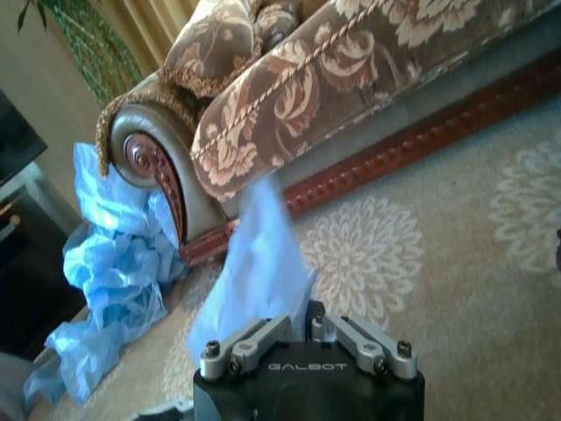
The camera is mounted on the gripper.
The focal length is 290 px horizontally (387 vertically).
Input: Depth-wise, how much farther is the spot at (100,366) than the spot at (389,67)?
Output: The spot at (100,366) is 19.3 inches farther back.
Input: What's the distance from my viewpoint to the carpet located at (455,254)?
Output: Its depth is about 27.4 inches.
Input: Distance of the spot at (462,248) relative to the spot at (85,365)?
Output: It comes to 55.1 inches.
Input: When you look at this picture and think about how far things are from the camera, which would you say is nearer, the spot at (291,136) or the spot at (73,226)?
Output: Pretty sure it's the spot at (291,136).
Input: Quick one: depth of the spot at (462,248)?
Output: 27.4 inches or so.
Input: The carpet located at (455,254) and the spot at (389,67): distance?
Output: Looks like 14.9 inches.
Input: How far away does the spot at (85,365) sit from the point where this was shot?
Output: Around 45.8 inches.
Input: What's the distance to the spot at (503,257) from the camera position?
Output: Depth: 24.8 inches.
